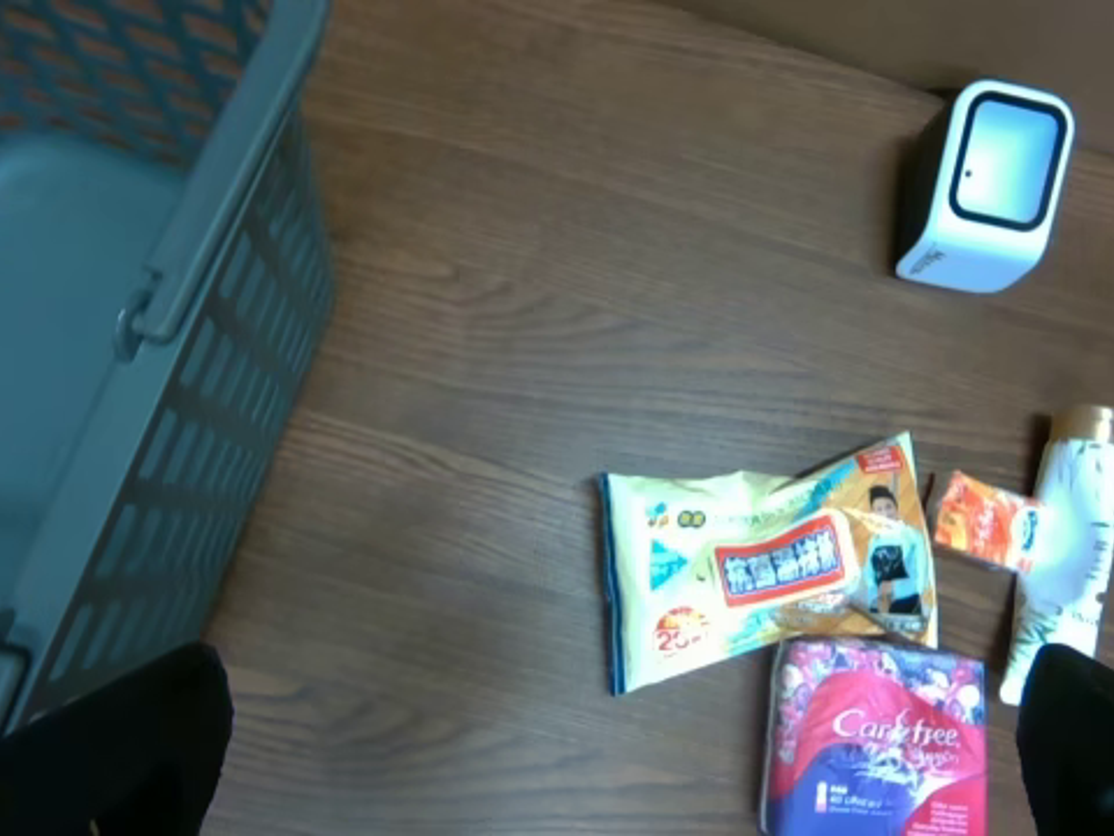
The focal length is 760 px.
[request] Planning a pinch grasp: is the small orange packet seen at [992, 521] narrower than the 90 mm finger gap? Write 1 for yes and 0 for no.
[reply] 1
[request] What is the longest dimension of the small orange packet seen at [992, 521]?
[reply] approximately 82 mm
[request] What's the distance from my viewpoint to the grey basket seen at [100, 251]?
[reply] approximately 461 mm
